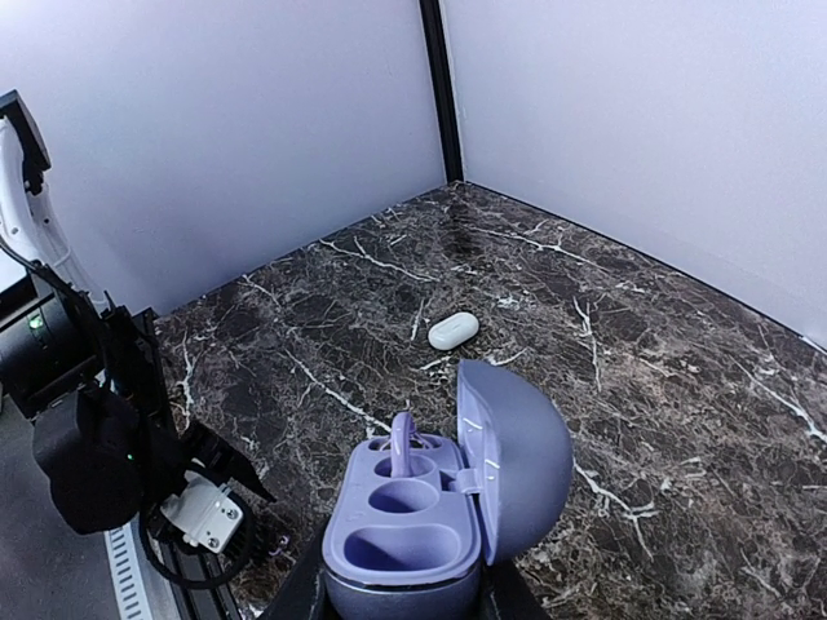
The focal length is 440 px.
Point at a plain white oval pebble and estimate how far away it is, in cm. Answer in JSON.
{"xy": [460, 326], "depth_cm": 53.7}
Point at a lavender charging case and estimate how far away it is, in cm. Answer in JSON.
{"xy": [429, 509], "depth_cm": 7.5}
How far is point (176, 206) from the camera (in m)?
0.703
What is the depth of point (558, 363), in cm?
48.8
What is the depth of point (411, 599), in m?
0.058
